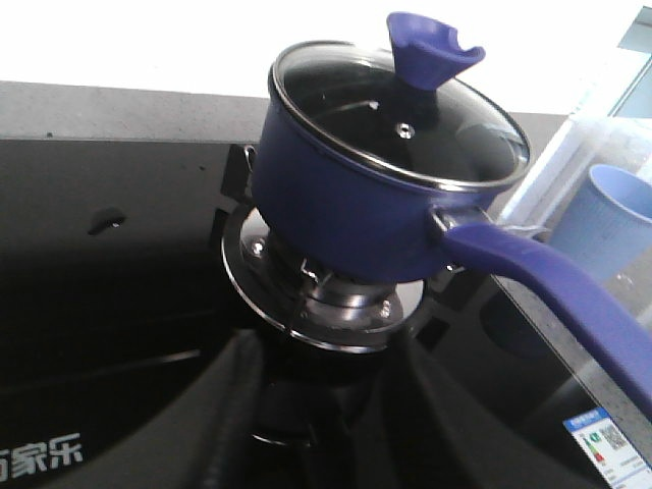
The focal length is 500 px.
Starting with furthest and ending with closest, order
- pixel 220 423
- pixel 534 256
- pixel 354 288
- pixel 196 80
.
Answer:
pixel 196 80 > pixel 354 288 > pixel 534 256 > pixel 220 423

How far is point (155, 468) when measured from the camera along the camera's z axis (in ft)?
0.230

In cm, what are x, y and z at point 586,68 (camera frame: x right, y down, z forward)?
(42.5, -25.5, 83.0)

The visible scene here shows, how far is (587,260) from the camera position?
0.445 m

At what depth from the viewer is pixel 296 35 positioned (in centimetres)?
54.5

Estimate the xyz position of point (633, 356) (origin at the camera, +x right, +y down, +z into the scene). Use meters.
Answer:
(0.113, 0.049, 0.187)

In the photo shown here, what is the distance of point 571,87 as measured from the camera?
2.787ft

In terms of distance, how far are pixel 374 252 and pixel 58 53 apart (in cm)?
36.8

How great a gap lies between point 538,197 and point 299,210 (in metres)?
0.411

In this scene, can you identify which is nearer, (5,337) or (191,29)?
(5,337)

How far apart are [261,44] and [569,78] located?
1.831 feet

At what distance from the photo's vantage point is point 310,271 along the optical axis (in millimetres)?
332

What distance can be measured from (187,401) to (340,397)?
24.2 cm

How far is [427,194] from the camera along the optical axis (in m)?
0.253

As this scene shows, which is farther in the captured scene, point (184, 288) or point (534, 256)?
point (184, 288)

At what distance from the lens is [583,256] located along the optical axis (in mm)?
446

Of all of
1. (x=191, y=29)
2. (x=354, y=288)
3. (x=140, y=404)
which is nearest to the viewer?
(x=140, y=404)

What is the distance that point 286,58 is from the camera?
31.2cm

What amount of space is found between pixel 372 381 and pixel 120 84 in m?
0.381

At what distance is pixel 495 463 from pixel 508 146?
0.845 ft

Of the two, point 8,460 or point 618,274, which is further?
point 618,274

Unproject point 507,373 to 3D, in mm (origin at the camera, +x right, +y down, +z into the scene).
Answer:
(135, 111, 376)

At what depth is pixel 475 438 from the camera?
79 millimetres
